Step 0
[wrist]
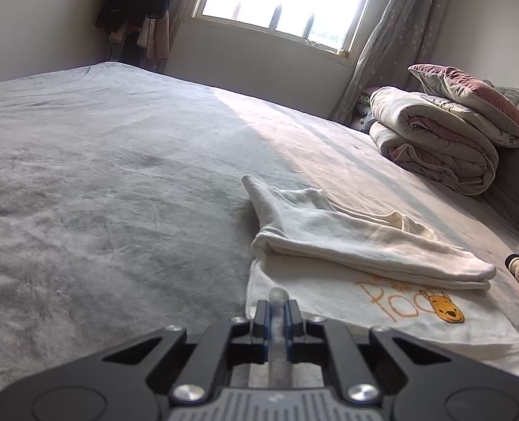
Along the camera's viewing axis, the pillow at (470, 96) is 840 mm out.
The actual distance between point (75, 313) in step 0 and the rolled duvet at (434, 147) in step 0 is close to 1122 mm.
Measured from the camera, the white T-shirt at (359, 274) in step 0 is 284 mm away.
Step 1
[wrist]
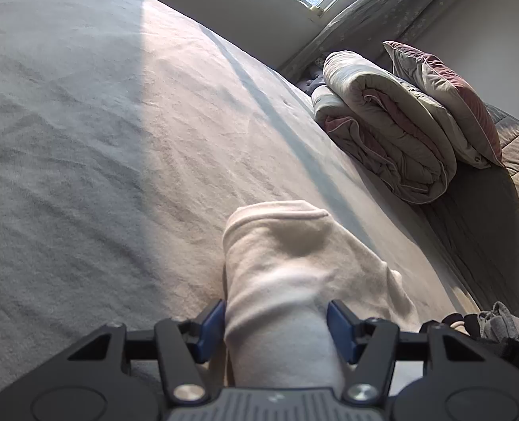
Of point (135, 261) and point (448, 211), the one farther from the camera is point (448, 211).
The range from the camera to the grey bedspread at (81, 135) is 175 mm.
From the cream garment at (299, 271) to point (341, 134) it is 714 mm.
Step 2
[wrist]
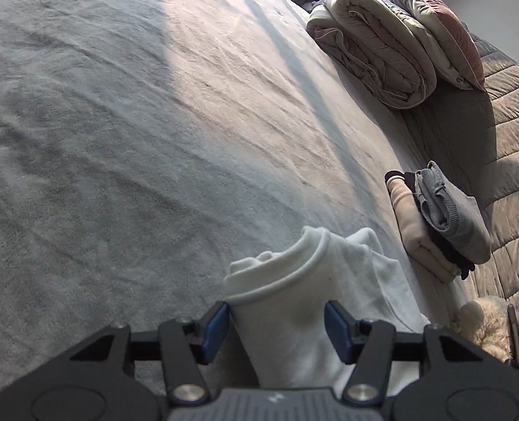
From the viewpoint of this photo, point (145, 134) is 205 mm away.
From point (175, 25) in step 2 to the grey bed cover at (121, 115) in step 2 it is 219 mm.
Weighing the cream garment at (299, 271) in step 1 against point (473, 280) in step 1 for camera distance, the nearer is the cream garment at (299, 271) in step 1.
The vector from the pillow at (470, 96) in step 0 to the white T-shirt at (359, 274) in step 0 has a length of 1008 mm.
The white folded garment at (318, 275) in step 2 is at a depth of 165 mm.
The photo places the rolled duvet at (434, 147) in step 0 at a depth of 933 mm.
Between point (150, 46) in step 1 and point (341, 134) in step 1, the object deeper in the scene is point (341, 134) in step 1.
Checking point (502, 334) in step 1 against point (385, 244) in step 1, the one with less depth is point (502, 334) in step 1.
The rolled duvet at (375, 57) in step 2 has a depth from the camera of 863 mm.
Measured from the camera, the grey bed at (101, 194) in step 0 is 281 mm away.
